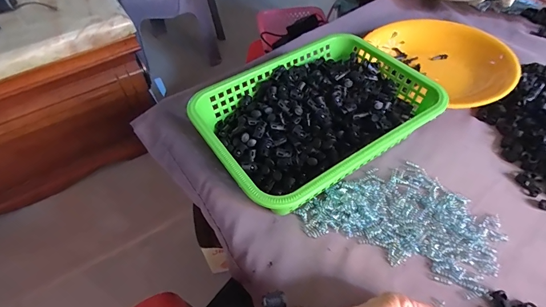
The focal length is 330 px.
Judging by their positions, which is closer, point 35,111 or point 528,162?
point 528,162

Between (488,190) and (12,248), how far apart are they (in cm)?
132.7

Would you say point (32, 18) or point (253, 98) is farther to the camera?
point (32, 18)

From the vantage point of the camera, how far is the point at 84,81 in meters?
0.845

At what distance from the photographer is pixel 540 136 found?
0.449 metres

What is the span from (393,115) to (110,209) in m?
1.134

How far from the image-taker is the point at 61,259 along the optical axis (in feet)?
3.979

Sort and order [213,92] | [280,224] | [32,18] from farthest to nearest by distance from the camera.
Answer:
[32,18], [213,92], [280,224]

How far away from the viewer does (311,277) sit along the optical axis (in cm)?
35.4

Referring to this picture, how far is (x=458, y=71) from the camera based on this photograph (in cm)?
58.7

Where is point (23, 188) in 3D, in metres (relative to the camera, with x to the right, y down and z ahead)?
(-0.730, 0.103, 0.952)

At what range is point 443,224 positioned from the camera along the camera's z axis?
0.393 metres

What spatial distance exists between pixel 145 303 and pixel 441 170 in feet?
1.339

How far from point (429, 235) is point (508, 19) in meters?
0.580

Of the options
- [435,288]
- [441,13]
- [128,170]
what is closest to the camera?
[435,288]

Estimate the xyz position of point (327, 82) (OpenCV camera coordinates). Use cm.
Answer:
(8.0, -10.3, 48.0)

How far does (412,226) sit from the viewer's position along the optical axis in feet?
1.287

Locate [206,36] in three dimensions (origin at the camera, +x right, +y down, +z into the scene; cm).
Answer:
(-28.3, -50.1, 140.2)

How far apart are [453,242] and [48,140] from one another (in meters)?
0.990

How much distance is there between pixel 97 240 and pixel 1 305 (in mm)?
355

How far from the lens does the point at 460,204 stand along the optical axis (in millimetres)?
411

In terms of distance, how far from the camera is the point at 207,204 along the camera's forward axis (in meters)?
0.435

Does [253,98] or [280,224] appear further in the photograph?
[253,98]
